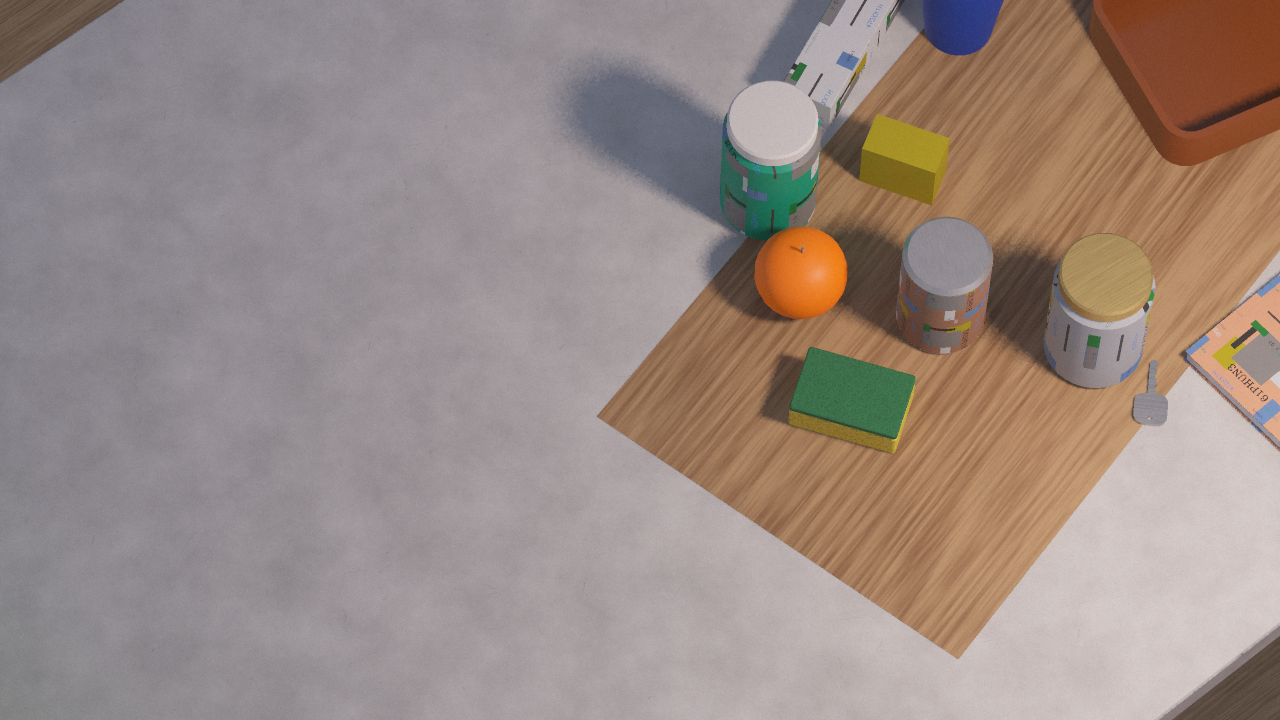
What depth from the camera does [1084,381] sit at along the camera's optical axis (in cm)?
418.1

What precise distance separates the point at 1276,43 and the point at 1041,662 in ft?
2.036

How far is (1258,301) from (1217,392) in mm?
87

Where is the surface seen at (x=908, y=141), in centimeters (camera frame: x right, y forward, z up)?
(22.5, 423.9, 18.3)

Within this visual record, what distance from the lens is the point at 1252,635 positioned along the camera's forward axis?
13.430ft

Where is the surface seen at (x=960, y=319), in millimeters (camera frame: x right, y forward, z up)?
(263, 4154, 33)

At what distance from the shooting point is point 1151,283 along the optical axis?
161.22 inches

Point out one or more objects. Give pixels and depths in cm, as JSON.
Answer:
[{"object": "jar", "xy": [769, 159], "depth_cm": 413.6}]

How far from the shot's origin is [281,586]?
4.108 m

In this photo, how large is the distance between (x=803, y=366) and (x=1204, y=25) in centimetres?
49.4

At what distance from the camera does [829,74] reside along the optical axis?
4.289 m

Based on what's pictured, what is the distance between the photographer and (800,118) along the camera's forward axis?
4.151m

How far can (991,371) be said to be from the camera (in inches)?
165.43

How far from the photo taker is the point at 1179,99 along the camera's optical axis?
432.0cm

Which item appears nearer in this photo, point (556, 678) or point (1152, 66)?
point (556, 678)

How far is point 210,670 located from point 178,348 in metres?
0.294
